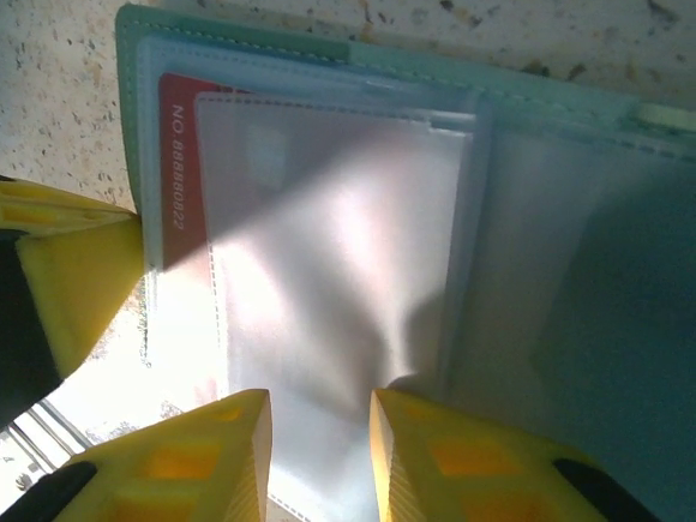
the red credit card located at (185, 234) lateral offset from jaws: 3.2 centimetres left
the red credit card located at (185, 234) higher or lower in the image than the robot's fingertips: higher
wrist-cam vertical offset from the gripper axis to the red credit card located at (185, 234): 2.3 centimetres up
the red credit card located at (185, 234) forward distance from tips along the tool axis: 3.3 centimetres
